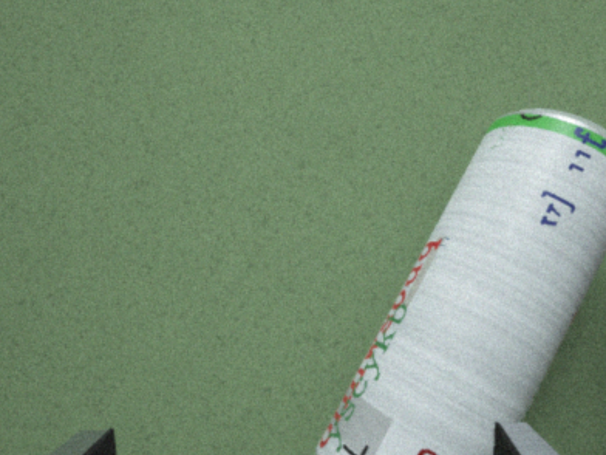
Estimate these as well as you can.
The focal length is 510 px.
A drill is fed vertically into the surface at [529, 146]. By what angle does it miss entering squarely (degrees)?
~35 deg.
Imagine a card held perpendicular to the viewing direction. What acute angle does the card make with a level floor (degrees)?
~11 deg.
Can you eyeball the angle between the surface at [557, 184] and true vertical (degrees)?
~82 deg.
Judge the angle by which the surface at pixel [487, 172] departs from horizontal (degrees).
~56 deg.
